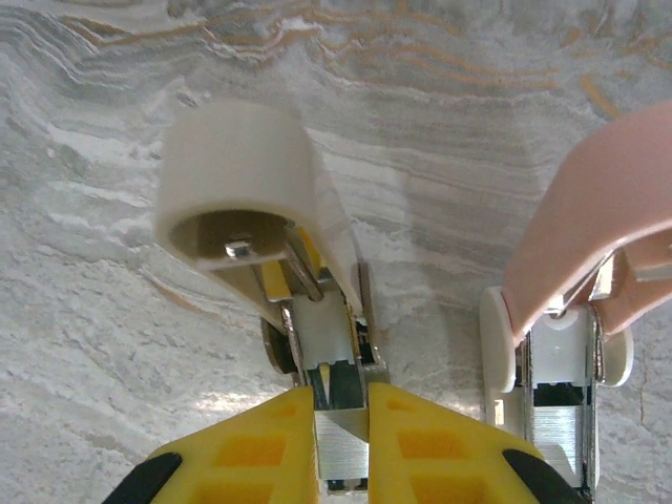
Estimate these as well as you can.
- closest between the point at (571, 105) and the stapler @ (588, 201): The stapler @ (588, 201).
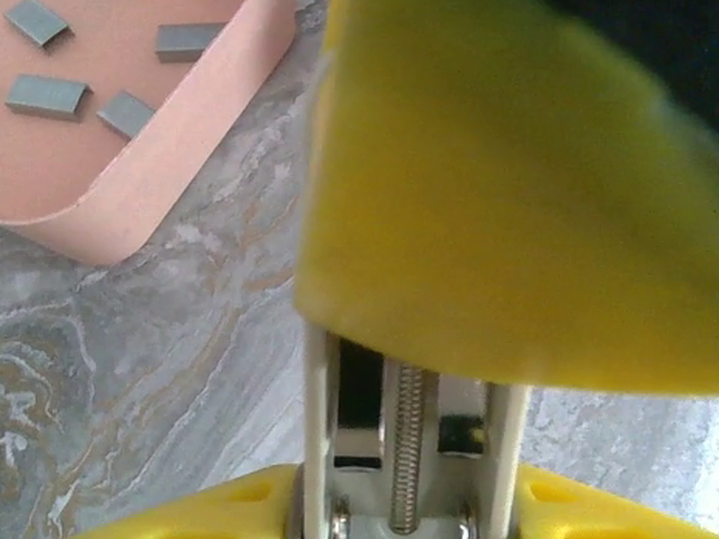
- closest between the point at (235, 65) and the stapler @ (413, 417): The stapler @ (413, 417).
